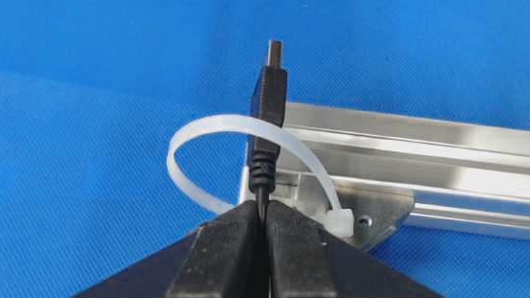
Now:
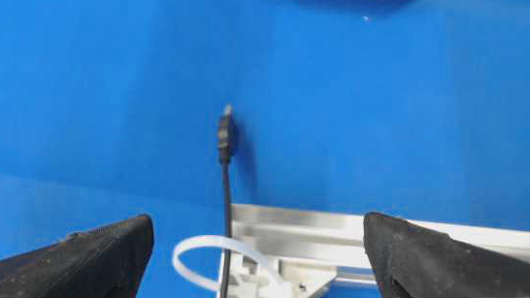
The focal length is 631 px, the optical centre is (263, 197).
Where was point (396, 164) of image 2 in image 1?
[485, 65]
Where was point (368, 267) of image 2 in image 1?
[464, 194]
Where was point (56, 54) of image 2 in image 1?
out of view
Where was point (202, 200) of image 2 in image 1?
[214, 103]
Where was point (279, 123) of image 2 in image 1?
[322, 6]
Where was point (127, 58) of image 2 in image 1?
out of view
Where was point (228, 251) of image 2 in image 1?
[254, 163]
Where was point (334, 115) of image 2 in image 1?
out of view
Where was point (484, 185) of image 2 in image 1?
out of view
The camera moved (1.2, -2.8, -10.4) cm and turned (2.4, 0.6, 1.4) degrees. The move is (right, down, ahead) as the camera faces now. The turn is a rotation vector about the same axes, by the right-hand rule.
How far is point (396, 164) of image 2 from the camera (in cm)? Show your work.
In image 1: (485, 65)
Lens distortion: small
Corrected for the turn = (485, 65) rotated by (-2.4, -0.6, -1.4) degrees = (473, 88)
Disparity in x = 473 - 396 = 77 px
Pixels from centre = 473 - 263 = 210 px
Depth = (focal length · move right - pixels from centre · move ahead) / disparity = (631 · 1.2 - 210 · (-10.4)) / 77 = (757.2 - (-2184)) / 77 = 2941.2 / 77 = 38.2 cm
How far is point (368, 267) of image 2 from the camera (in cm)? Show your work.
In image 1: (464, 194)
Lens distortion: small
Corrected for the turn = (464, 194) rotated by (-2.4, -0.6, -1.4) degrees = (457, 216)
Disparity in x = 457 - 368 = 89 px
Pixels from centre = 457 - 263 = 194 px
Depth = (focal length · move right - pixels from centre · move ahead) / disparity = (631 · 1.2 - 194 · (-10.4)) / 89 = (757.2 - (-2017.6)) / 89 = 2774.8 / 89 = 31.2 cm
